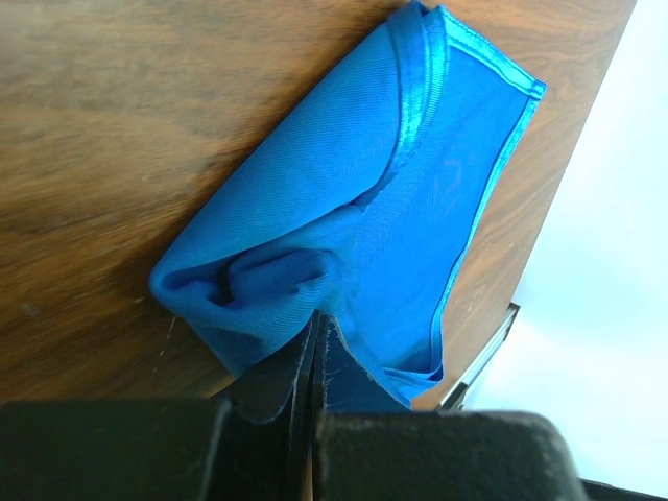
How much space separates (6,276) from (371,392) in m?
0.071

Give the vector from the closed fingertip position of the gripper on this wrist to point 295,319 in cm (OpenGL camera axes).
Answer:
(-0.5, 0.5, 2.9)

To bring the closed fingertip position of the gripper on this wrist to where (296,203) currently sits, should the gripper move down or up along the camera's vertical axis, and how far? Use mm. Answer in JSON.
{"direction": "up", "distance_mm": 38}

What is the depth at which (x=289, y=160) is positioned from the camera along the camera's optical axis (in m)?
0.106

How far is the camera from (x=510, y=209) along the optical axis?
35.9 centimetres

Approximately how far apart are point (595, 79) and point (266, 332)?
459 mm

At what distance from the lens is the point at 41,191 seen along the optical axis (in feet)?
0.236

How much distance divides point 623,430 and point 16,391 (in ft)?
2.626

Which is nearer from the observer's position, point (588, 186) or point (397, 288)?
point (397, 288)

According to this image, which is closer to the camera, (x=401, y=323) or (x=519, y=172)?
(x=401, y=323)

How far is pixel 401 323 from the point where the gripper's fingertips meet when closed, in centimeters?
11.0

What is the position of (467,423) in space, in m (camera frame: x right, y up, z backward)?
(0.010, -0.014, -0.032)

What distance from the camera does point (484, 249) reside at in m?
0.348

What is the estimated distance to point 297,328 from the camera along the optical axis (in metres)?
0.121

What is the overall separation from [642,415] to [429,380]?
53.0cm

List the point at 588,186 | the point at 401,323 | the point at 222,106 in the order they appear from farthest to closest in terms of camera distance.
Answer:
the point at 588,186
the point at 401,323
the point at 222,106

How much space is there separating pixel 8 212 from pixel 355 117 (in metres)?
0.082

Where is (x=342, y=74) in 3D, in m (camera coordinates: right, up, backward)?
(0.001, 0.049, -0.112)

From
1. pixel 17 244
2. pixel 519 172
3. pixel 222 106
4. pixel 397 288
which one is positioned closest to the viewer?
pixel 17 244

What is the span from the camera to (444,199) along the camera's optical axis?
21.5 centimetres

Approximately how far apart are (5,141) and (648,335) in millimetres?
713

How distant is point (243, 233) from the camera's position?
104mm

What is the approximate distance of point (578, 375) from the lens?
0.656 meters

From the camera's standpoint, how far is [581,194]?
557mm

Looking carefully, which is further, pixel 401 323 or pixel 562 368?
pixel 562 368

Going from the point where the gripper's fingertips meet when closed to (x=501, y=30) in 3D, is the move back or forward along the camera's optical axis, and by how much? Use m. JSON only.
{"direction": "forward", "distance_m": 0.042}

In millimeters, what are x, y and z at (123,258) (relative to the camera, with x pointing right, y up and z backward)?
(-48, -1, -90)
